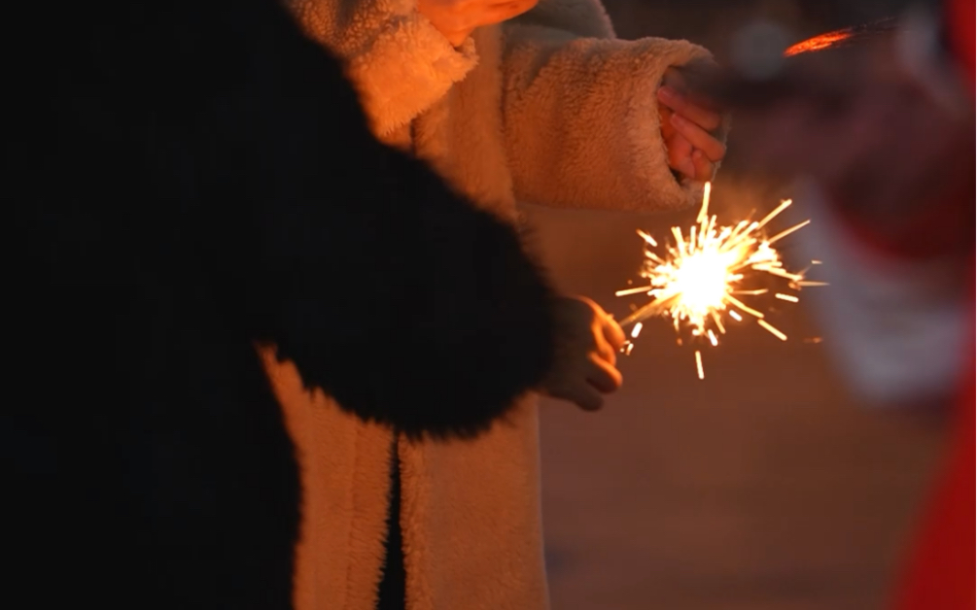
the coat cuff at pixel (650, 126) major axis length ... 0.17m.
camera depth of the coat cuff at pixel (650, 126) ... 2.34m.
